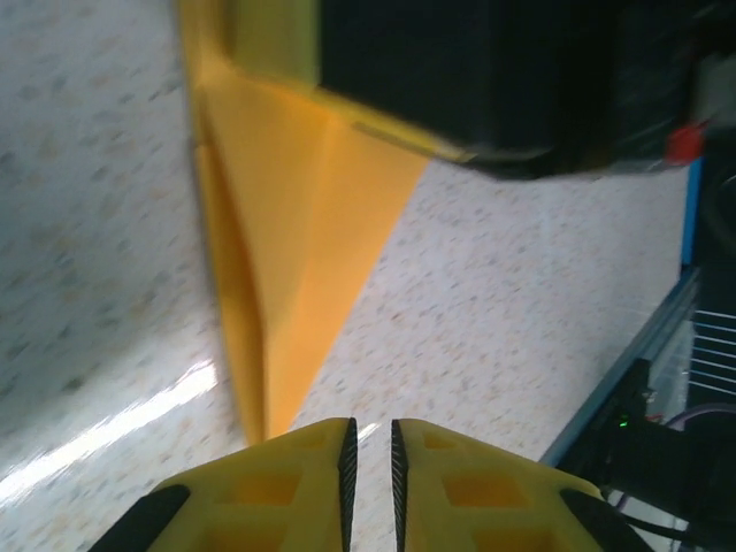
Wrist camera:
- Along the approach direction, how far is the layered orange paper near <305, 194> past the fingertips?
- Something like 6 centimeters.
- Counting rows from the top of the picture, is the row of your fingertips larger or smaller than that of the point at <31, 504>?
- The row number is smaller for the fingertips.
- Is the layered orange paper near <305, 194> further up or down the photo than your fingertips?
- In the photo, the layered orange paper near <305, 194> appears further up.
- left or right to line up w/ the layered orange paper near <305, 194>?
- Left.
